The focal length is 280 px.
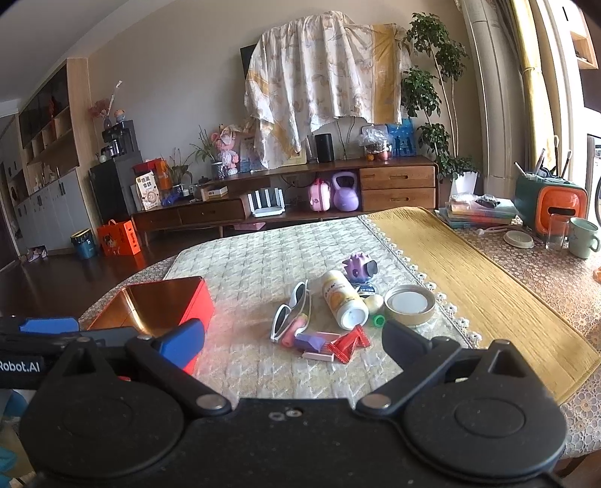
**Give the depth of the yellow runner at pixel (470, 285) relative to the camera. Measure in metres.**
Depth: 0.41 m.

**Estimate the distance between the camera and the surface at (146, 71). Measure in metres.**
The depth is 1.91 m.

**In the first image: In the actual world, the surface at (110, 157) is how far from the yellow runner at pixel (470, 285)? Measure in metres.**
Roughly 2.95 m.

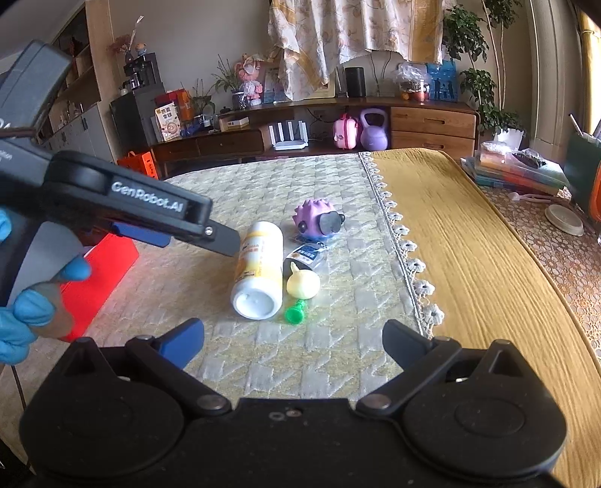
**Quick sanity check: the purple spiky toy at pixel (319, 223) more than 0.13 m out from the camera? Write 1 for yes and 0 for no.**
1

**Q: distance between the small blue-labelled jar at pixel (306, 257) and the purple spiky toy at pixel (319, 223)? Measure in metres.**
Somewhere around 0.04 m.

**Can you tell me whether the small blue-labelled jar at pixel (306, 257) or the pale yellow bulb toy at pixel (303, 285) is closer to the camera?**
The pale yellow bulb toy is closer.

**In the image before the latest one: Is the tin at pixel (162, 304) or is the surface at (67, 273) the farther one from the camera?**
The surface at (67, 273) is deeper.

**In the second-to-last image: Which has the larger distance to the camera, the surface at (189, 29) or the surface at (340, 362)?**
The surface at (189, 29) is the farther one.

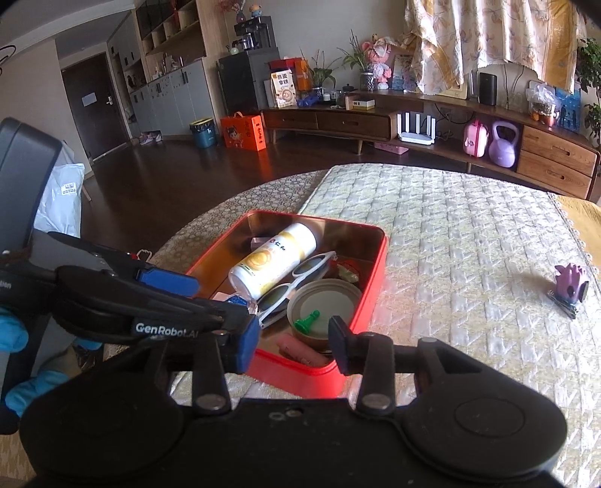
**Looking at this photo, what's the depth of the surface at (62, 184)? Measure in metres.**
0.68 m from the camera.

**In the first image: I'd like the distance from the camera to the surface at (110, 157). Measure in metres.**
2.19 m.

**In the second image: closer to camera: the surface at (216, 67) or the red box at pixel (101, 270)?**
The red box at pixel (101, 270) is nearer.

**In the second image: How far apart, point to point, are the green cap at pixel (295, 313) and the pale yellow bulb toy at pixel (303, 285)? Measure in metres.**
0.03 m

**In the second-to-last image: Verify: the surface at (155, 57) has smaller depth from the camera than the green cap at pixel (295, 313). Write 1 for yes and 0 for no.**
0

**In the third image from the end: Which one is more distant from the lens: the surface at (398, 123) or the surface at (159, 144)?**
The surface at (159, 144), I'd say.

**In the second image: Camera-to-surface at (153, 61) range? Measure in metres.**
The depth is 1.90 m.

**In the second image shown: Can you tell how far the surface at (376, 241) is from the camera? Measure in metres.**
Estimated at 0.32 m.

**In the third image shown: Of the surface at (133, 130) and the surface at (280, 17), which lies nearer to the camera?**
The surface at (280, 17), I think.

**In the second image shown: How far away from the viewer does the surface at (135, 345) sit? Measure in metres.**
Estimated at 0.08 m.

